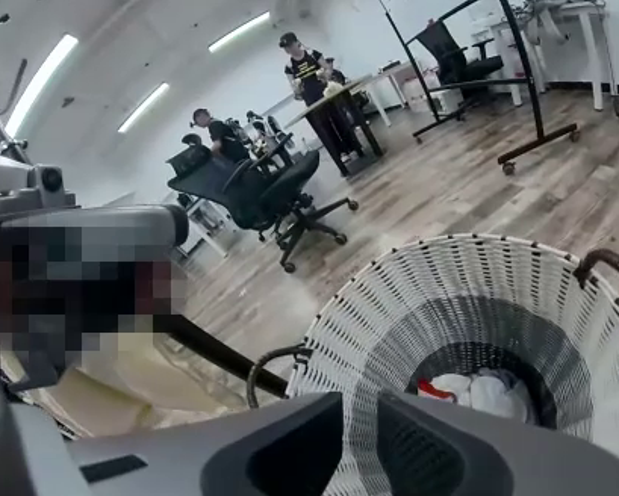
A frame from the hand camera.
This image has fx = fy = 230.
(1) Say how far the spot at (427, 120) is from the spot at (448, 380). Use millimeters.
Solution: roughly 2858 mm
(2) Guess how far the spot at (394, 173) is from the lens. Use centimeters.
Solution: roughly 165.1 cm
